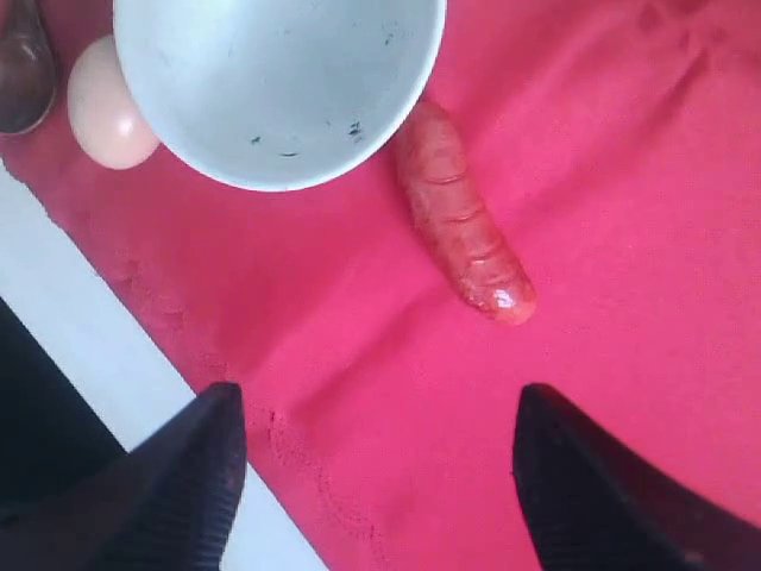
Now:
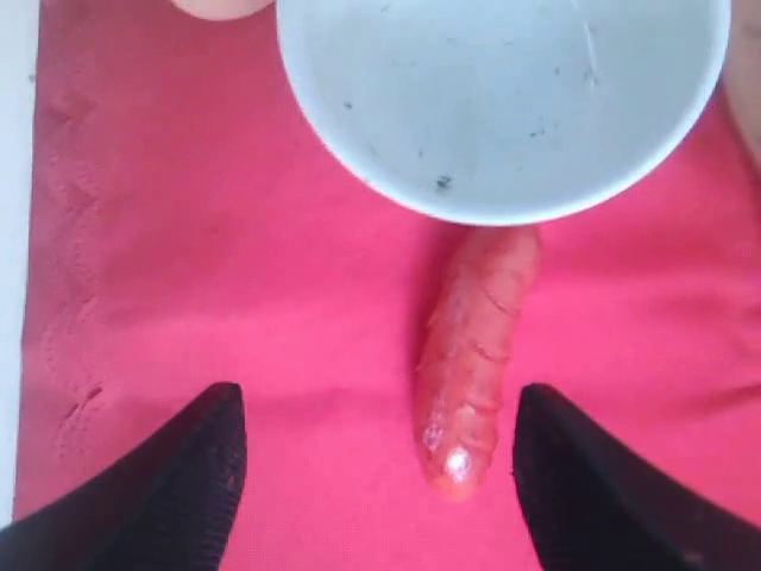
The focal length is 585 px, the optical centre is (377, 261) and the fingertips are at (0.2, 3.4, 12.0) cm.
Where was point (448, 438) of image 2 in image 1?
[480, 289]
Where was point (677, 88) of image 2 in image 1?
out of view
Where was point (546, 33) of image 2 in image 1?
out of view
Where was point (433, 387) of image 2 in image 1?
[446, 266]
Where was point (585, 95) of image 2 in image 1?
out of view
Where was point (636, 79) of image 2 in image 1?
out of view
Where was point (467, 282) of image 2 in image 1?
[414, 183]
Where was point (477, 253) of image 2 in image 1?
[407, 159]
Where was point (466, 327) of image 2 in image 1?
[433, 213]
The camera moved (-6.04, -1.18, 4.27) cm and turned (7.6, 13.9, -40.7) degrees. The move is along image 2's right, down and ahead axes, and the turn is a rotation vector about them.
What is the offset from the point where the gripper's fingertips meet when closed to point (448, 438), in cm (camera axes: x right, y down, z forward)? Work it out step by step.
In image 1: (480, 289)
Lens distortion: small
Without the rotation = (480, 289) rotated by (-7.6, -13.9, 40.7) degrees = (278, 374)
Parallax in x = 278 - 448 = -170 px
Pixels from centre = 278 - 377 = -99 px
Depth = (focal length * move right - pixels from centre * move ahead) / parallax = (585 * (-6.04) - (-99) * 4.27) / (-170) = (-3533.4 - (-422.73)) / (-170) = -3110.67 / (-170) = 18.3 cm
Right of the camera = (x - centre x) * depth / focal length = (448 - 377) * 18.3 / 585 = 2.2 cm
Down from the camera = (y - centre y) * depth / focal length = (438 - 261) * 18.3 / 585 = 5.5 cm
From the fingertips = (right, down, depth) - fingertips = (2.2, 5.5, 18.3) - (0.2, 3.4, 12.0) = (2.0, 2.1, 6.3) cm
Between the fingers? no
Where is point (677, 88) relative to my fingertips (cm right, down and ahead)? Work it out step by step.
In image 1: out of view, so can't triangulate
Estimated depth ≈ 17.1 cm
Right of the camera ≈ 8.6 cm
Down from the camera ≈ -5.0 cm
From the fingertips = (right, down, depth) - fingertips = (8.6, -5.0, 17.1) - (0.2, 3.4, 12.0) = (8.4, -8.4, 5.1) cm
Between the fingers? no
